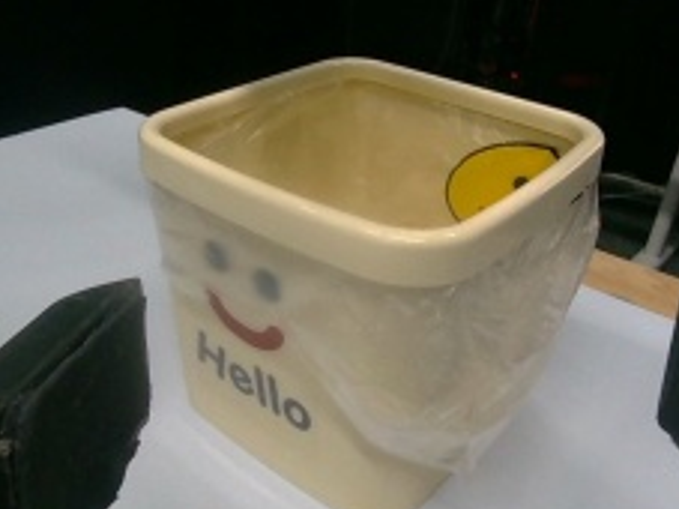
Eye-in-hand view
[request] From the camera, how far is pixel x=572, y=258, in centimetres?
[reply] Approximately 26.6 cm.
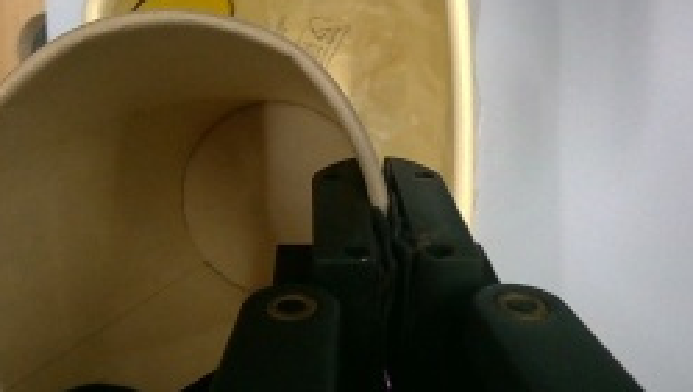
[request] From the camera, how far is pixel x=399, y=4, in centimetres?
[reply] Approximately 28.6 cm.
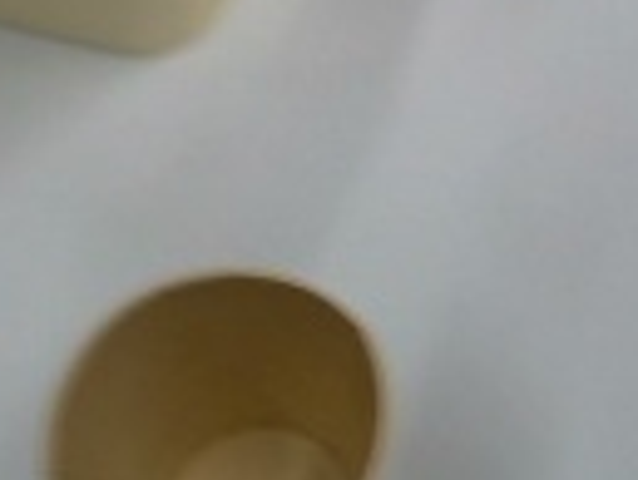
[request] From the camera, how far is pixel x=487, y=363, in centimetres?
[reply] Approximately 31.7 cm.
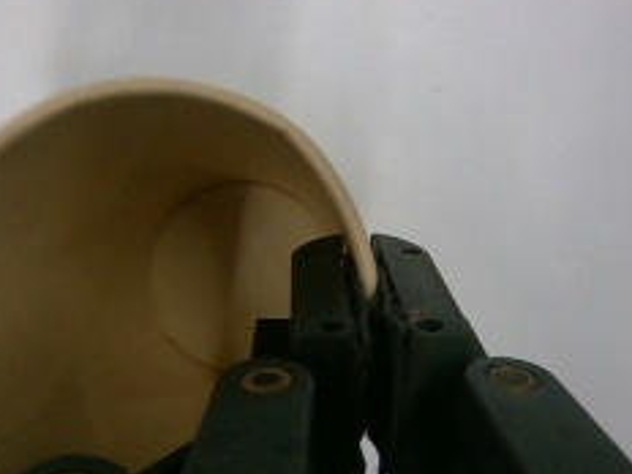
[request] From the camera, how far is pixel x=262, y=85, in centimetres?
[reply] Approximately 17.1 cm.
